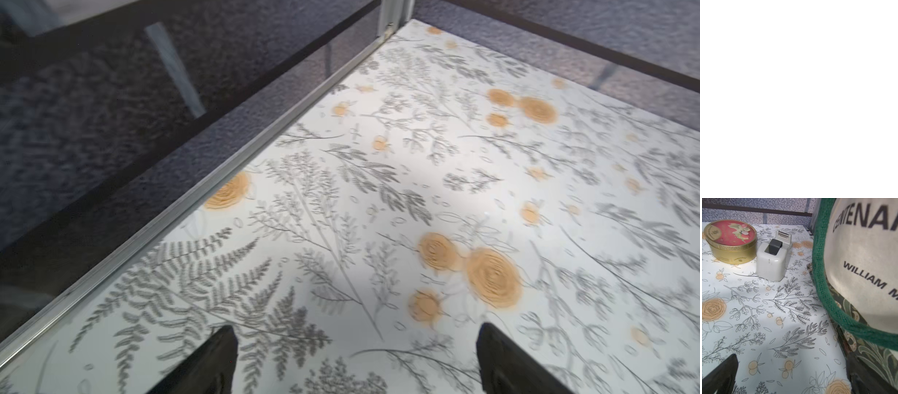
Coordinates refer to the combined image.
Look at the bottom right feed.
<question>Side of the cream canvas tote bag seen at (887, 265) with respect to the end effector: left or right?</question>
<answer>Right.</answer>
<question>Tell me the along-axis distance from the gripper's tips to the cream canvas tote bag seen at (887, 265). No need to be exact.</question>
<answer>2 cm.</answer>
